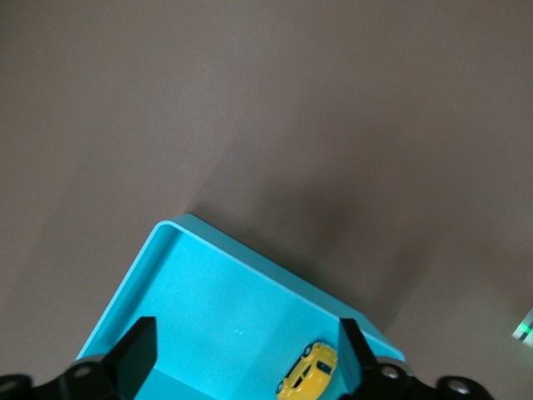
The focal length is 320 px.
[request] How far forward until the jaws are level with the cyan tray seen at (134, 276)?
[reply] Around 21.4 cm to go.
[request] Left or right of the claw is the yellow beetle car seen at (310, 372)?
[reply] Right.
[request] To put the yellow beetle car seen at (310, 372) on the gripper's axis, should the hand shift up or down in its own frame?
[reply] Move the gripper down.
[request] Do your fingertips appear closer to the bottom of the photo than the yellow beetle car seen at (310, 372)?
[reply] No.
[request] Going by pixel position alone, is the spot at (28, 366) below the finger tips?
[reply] Yes.
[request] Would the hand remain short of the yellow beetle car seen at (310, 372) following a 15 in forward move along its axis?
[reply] No
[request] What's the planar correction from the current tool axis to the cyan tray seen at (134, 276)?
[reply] Shift 15.0 cm left and 4.3 cm down.
